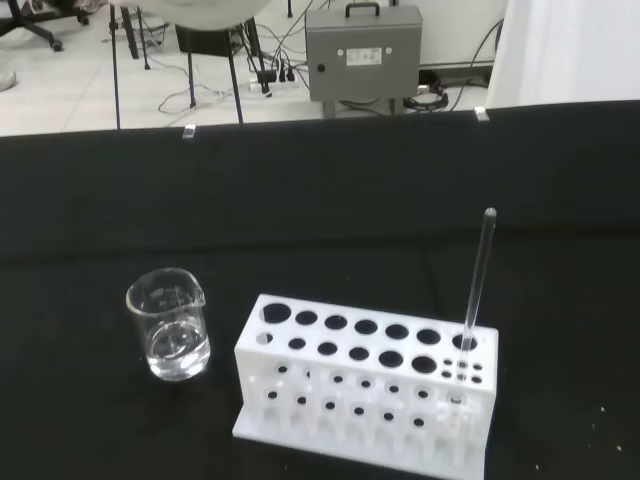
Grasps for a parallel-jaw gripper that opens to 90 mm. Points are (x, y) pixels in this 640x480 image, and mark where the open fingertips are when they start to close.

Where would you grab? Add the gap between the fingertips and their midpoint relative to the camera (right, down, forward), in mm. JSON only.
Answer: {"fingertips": [[122, 325], [212, 297]], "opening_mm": 90, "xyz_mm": [-154, 70, 612]}

